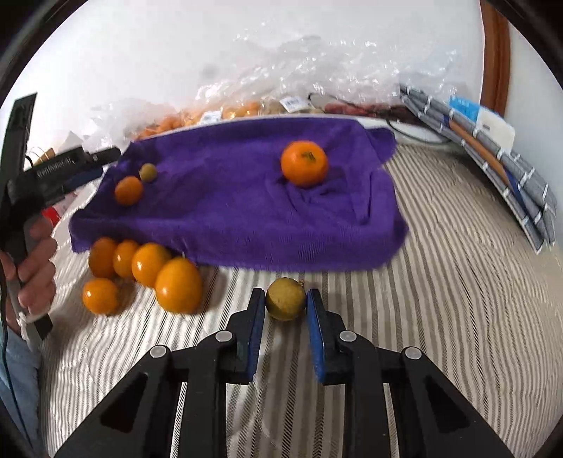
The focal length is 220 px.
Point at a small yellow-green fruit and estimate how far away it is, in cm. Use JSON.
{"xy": [285, 298], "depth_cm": 11.0}
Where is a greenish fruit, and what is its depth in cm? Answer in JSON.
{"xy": [148, 172], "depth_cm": 23.9}
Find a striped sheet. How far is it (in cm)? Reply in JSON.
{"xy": [440, 299], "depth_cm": 12.0}
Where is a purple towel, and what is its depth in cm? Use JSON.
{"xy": [246, 211], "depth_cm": 18.7}
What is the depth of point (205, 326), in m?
0.127
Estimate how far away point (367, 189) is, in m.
0.157
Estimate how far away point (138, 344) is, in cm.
11.7
